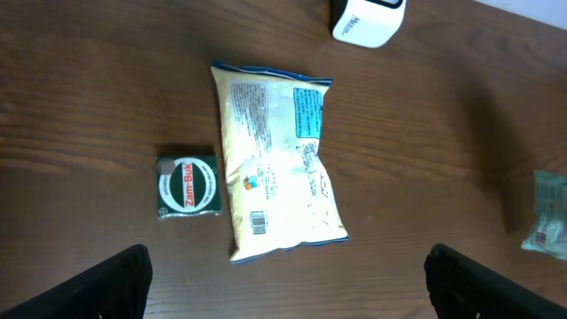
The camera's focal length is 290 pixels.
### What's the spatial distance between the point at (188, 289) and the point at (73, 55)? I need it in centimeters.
27.4 centimetres

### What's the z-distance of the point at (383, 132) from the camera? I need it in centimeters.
42.2 centimetres

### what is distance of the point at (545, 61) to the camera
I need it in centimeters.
59.8 centimetres

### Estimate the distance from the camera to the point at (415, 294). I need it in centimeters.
39.6 centimetres

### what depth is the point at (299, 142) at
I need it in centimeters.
29.7 centimetres

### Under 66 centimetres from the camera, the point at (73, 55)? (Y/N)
Y

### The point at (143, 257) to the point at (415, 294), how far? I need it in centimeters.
41.0 centimetres

